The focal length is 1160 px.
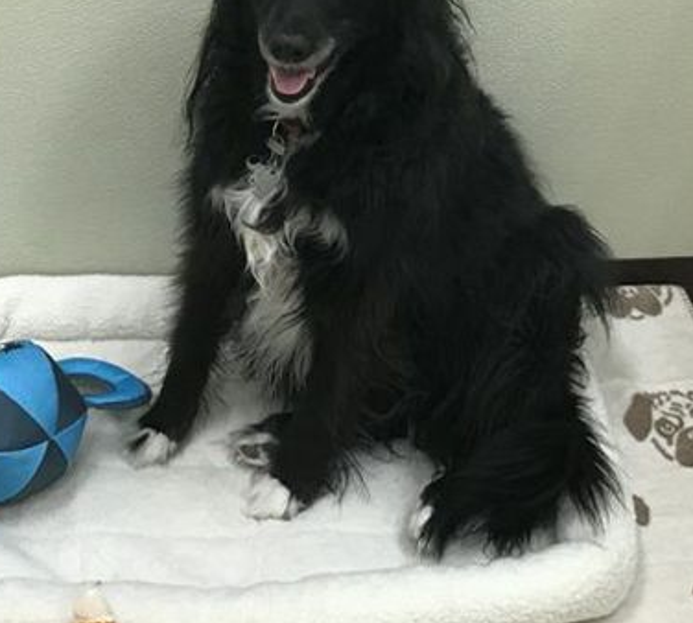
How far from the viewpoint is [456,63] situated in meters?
1.33

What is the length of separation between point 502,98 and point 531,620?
74cm

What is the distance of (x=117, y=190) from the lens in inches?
67.3

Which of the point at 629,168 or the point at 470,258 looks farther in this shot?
the point at 629,168

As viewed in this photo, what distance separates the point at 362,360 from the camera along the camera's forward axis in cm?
144

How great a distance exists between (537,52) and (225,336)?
59cm

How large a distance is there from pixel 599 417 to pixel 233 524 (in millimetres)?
518

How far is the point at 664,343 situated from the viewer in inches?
73.1

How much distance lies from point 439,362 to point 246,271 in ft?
0.95

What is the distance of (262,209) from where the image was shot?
1.35 meters

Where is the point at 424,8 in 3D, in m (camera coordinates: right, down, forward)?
(0.09, -0.33, 1.29)

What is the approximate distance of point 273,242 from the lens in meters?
1.37

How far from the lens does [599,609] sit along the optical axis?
1403 millimetres

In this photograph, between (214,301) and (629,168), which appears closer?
(214,301)

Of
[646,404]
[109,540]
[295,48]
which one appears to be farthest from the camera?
[646,404]

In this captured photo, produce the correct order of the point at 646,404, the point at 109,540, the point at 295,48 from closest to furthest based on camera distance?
the point at 295,48
the point at 109,540
the point at 646,404

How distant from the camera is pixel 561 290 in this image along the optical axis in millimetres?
1534

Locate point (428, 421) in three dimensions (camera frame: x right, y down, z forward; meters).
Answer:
(0.11, 0.15, 1.60)

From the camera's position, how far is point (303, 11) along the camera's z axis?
1.19 metres

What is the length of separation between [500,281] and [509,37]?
355 millimetres

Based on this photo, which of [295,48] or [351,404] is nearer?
[295,48]

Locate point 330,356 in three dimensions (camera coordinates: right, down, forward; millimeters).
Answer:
(-20, 56, 1448)

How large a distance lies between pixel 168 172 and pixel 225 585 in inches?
24.1
